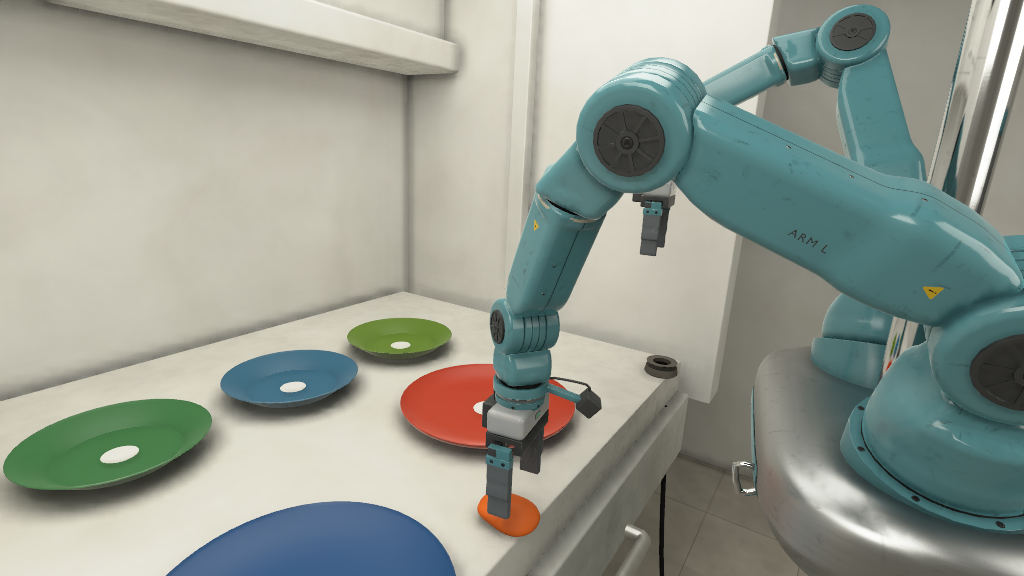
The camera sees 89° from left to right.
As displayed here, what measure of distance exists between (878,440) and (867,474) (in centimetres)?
3.4

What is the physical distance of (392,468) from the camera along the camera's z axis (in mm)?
808

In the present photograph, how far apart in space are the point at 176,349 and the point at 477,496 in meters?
0.89

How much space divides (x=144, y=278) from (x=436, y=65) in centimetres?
91.2

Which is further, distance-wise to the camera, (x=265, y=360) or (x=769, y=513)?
(x=265, y=360)

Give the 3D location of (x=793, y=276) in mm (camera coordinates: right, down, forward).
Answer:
(992, -41, 1834)

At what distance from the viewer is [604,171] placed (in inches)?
17.03

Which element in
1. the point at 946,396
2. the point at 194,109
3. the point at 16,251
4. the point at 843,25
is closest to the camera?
the point at 946,396

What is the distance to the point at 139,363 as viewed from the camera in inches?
44.42

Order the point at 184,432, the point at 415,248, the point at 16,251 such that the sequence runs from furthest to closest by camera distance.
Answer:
1. the point at 415,248
2. the point at 16,251
3. the point at 184,432

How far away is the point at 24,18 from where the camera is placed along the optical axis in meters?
0.91

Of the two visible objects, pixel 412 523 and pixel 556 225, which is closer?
pixel 556 225

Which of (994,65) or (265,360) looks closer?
(994,65)

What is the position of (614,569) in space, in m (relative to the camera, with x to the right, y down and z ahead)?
(0.309, 0.848, 1.568)

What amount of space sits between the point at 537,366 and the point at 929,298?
1.241 feet

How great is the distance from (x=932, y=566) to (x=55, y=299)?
1373 mm

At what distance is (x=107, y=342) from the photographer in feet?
3.61

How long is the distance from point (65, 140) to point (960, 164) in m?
1.38

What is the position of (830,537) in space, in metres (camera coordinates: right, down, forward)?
(0.273, 0.214, 0.446)

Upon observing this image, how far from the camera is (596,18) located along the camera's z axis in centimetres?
130.2

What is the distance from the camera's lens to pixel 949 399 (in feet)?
1.32

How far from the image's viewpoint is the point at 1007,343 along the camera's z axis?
35.0 centimetres

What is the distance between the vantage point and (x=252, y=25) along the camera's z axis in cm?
103.7
